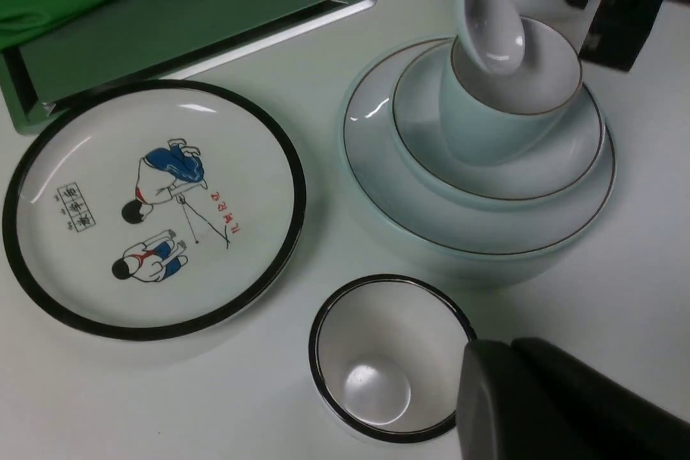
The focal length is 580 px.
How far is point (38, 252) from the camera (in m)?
0.359
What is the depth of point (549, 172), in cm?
38.2
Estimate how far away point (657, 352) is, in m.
0.337
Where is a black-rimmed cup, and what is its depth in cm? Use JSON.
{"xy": [383, 358], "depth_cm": 32.5}
